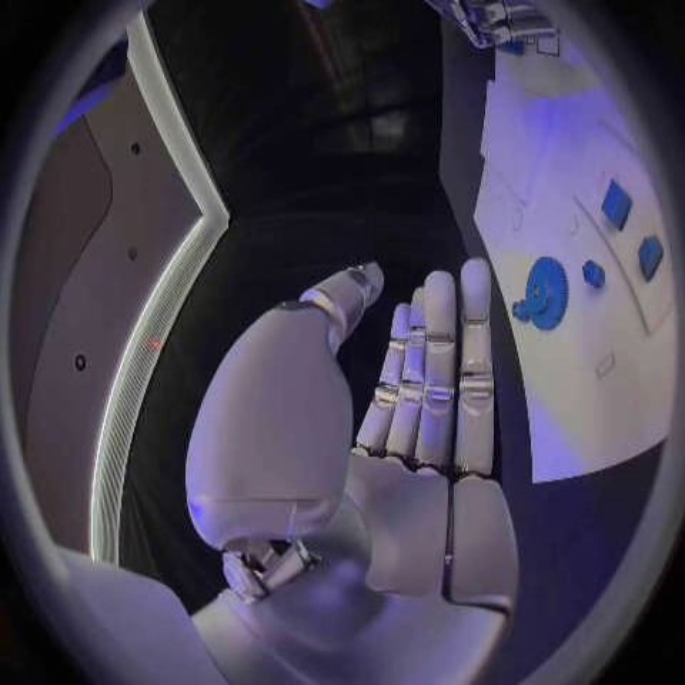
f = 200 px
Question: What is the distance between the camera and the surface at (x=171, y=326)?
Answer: Close to 41.8 inches.

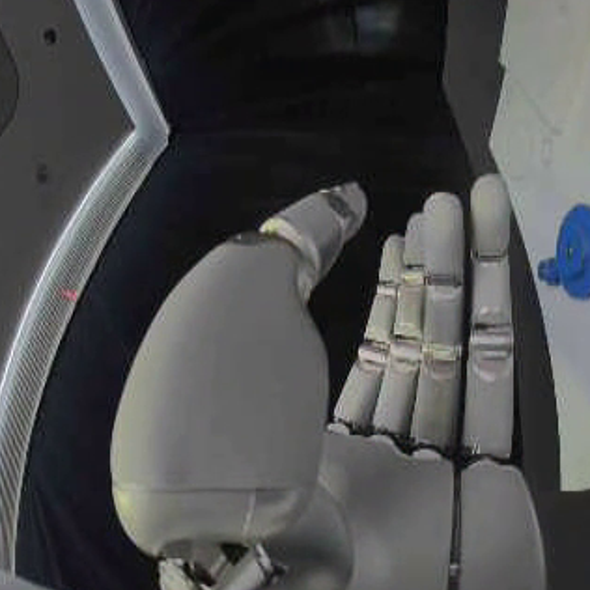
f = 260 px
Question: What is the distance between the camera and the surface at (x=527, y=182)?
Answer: Close to 7.8 inches.

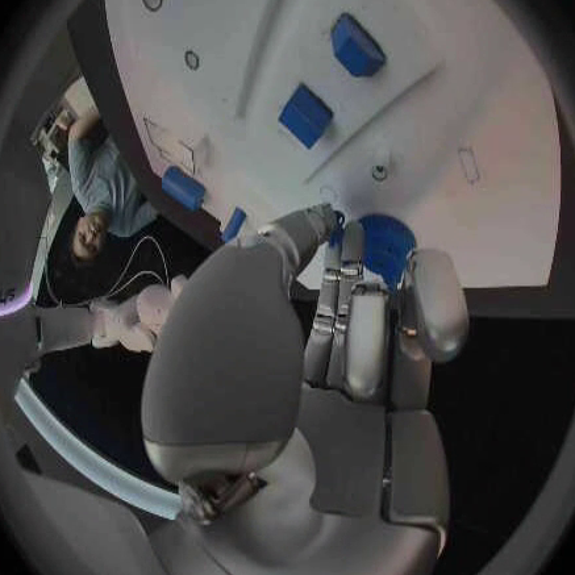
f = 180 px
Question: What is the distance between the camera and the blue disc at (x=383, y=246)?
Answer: Close to 5.0 inches.

